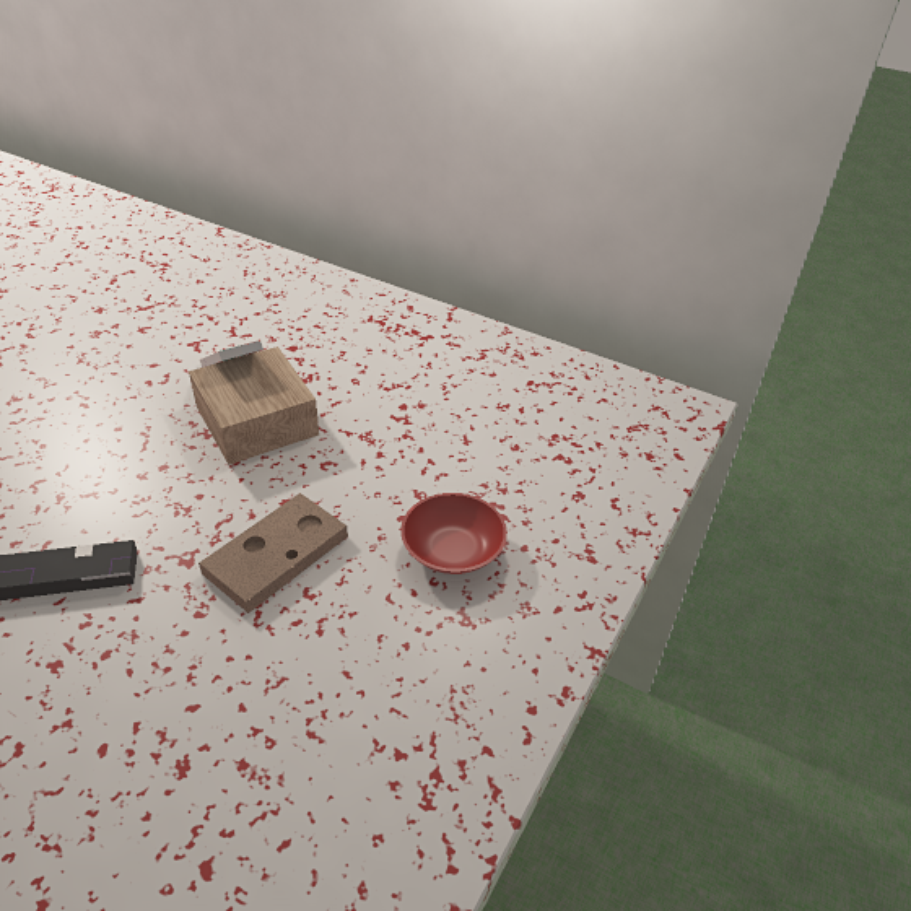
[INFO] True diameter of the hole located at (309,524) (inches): 0.9 inches
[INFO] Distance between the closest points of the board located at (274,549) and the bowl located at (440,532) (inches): 2.0 inches
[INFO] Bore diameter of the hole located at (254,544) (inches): 0.7 inches
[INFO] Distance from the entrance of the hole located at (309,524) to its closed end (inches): 0.2 inches
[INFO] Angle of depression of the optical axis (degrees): 42 degrees
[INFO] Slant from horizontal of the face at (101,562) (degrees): 0 degrees
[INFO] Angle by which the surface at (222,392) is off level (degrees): 0 degrees
